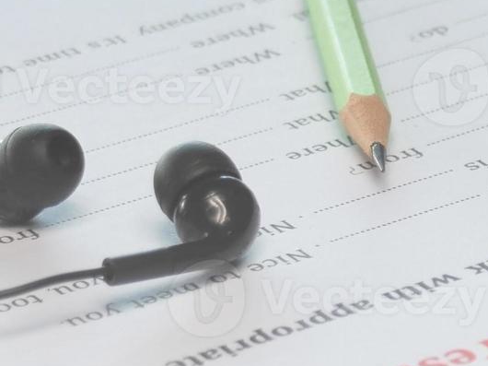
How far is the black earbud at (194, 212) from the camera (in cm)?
91.0
